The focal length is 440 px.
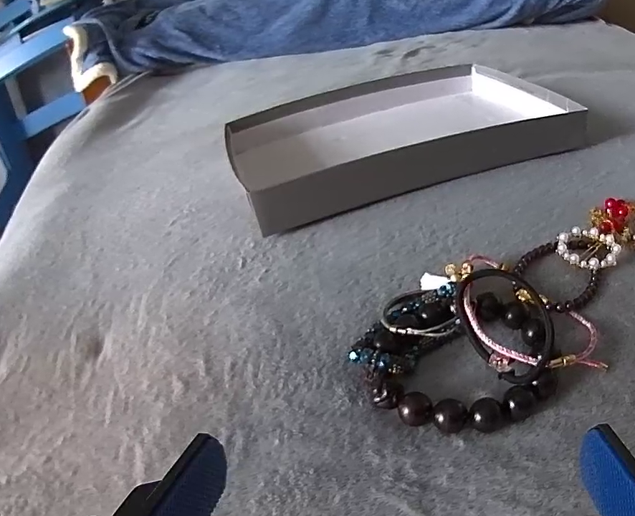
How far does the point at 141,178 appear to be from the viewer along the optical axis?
18.59 inches

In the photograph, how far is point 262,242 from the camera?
0.308 meters

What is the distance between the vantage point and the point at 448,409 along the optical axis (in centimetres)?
16.2

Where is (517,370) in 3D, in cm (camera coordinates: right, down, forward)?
(8.7, 4.9, 17.4)

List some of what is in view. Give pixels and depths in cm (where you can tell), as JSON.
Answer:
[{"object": "pink cord bracelet", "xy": [577, 344]}, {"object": "empty grey box", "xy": [404, 153], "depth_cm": 29.6}, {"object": "pearl ring", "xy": [587, 249]}, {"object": "black bangle", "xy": [512, 319]}, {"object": "dark bead bracelet", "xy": [463, 413]}]

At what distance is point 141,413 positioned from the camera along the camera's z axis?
0.680 ft

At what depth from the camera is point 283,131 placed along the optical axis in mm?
453

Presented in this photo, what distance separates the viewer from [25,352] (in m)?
0.269

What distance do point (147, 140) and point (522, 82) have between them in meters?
0.488

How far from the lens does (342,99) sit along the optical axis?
448 millimetres

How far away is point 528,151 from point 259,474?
308mm

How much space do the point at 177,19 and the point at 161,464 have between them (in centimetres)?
107.1

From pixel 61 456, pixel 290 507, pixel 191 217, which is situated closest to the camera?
pixel 290 507

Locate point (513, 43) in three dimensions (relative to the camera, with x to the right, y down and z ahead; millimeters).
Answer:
(356, -434, 731)

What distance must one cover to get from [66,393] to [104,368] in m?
0.031

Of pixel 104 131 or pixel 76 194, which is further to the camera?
pixel 104 131

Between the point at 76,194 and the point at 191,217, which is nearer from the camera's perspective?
the point at 191,217

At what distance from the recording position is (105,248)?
0.358 metres
